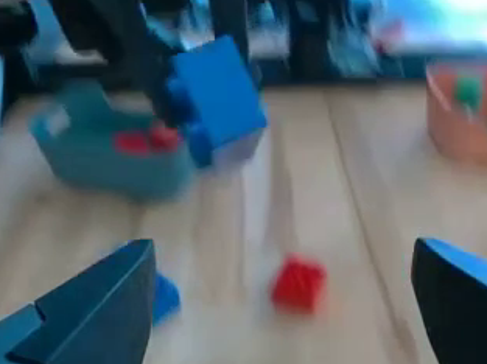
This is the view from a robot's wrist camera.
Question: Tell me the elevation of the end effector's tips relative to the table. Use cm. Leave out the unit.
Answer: 21

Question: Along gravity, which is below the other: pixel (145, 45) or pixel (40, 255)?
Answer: pixel (40, 255)

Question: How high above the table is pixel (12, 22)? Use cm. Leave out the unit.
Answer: 21

